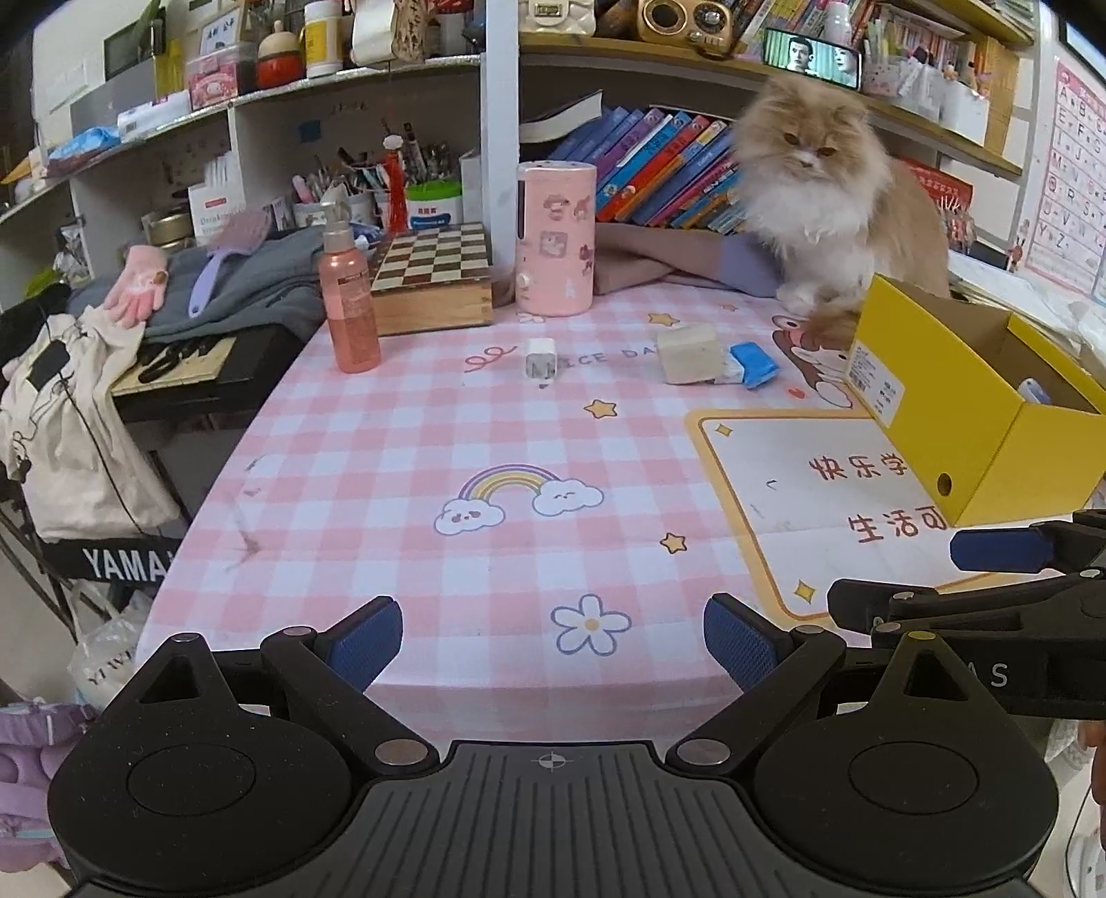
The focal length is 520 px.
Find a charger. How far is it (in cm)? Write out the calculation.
Location: (540, 365)
Opposite edges: (541, 338), (541, 381)
Size in the image = 381 − 338 = 43 px
Real size ≈ 3.9 cm
Depth = focal length × real size ÷ size in the image = 520 × 3.9 ÷ 43 = 47.2 cm
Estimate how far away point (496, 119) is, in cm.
54.9
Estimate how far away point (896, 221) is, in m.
0.463
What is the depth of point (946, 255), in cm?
49.8
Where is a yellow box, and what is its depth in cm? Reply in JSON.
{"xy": [968, 443], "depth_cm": 29.6}
